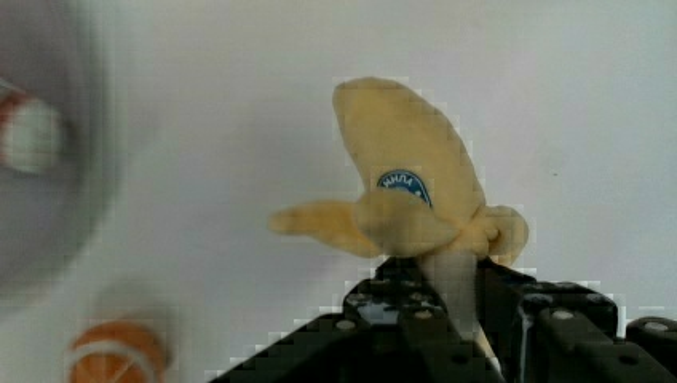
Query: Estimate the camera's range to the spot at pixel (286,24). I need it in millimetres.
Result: roughly 265 mm
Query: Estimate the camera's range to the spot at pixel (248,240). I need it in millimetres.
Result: roughly 267 mm
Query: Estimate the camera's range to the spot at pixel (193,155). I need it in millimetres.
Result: roughly 270 mm
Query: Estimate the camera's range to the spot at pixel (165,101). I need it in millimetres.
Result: roughly 270 mm
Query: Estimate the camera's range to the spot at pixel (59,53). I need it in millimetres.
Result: roughly 273 mm
